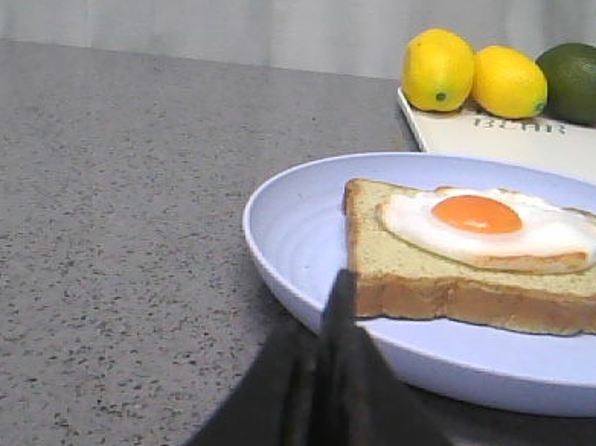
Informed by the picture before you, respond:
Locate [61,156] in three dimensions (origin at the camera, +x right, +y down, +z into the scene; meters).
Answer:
(-0.148, -0.042, 0.475)

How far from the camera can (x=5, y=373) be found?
265 mm

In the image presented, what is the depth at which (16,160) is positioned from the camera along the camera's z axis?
0.459m

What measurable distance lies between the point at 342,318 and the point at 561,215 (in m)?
0.261

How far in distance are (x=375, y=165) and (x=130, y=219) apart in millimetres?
138

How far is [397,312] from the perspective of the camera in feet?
1.009

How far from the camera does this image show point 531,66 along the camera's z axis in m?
0.634

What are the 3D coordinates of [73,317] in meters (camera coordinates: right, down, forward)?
(-0.088, 0.037, 0.301)

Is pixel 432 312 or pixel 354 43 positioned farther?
pixel 354 43

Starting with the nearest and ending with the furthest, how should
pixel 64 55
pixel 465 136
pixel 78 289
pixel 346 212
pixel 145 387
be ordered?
pixel 145 387 → pixel 78 289 → pixel 346 212 → pixel 465 136 → pixel 64 55

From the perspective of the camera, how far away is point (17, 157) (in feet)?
1.526

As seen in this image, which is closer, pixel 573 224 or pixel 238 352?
pixel 238 352

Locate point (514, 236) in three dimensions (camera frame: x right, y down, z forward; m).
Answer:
(0.095, 0.006, 0.327)

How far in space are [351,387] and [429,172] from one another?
34.9 cm

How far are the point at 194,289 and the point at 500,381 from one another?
5.74 inches

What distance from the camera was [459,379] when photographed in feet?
0.792

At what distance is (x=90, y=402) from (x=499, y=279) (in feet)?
0.544

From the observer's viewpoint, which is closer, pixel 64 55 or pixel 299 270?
pixel 299 270

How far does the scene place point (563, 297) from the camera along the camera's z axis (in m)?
0.303

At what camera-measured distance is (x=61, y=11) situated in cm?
75.6

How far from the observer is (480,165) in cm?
43.7

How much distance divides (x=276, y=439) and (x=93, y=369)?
0.203m

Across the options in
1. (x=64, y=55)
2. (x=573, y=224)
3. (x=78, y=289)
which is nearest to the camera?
(x=78, y=289)
